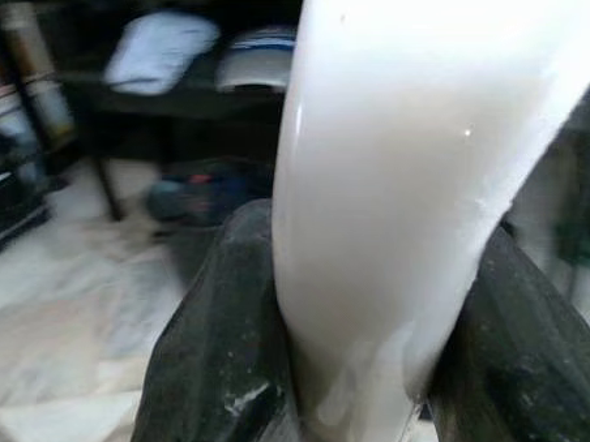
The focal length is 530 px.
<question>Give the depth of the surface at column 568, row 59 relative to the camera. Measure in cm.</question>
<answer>6.3</answer>
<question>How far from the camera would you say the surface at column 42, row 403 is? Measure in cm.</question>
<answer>100.5</answer>
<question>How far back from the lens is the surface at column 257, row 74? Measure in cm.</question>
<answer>100.2</answer>
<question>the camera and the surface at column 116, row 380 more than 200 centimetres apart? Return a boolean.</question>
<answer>false</answer>
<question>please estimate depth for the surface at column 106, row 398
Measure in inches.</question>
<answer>39.4</answer>
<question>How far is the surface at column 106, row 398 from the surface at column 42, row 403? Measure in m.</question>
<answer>0.127</answer>
